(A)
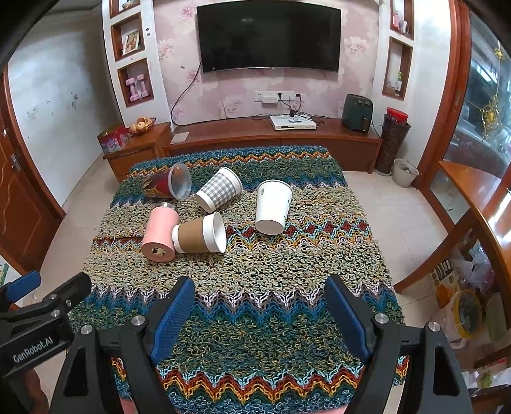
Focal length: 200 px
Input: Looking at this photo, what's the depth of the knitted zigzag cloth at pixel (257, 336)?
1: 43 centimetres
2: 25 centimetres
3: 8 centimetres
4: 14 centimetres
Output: 2
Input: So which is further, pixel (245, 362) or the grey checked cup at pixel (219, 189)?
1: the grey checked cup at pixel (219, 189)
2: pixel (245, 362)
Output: 1
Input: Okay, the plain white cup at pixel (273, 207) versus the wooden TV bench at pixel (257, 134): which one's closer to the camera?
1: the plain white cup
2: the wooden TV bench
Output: 1
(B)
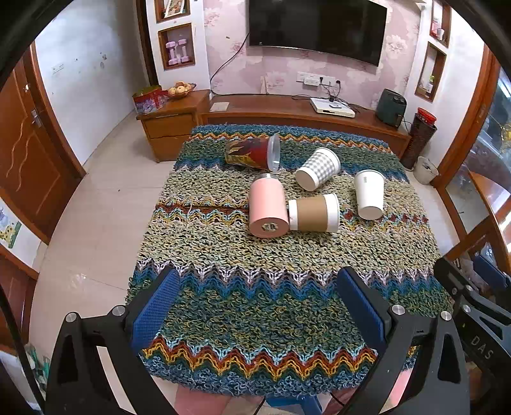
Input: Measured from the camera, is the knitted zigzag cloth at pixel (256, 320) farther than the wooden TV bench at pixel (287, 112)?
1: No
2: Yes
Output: 1
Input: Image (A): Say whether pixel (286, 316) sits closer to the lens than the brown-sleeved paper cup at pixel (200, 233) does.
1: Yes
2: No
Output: 1
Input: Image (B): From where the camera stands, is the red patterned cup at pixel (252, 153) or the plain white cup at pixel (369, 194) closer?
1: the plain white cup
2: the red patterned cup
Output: 1
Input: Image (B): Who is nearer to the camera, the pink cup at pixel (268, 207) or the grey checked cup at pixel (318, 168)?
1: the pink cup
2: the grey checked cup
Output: 1
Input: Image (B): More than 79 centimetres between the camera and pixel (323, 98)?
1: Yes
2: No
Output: 1
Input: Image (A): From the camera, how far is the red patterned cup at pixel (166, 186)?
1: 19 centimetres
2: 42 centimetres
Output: 2
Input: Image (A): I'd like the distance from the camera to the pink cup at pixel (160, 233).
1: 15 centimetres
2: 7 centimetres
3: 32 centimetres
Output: 3
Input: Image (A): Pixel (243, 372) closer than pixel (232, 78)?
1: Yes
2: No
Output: 1
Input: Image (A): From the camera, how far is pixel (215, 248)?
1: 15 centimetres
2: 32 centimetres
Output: 2
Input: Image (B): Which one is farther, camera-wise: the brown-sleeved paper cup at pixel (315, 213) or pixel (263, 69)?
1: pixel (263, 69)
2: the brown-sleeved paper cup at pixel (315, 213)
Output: 1
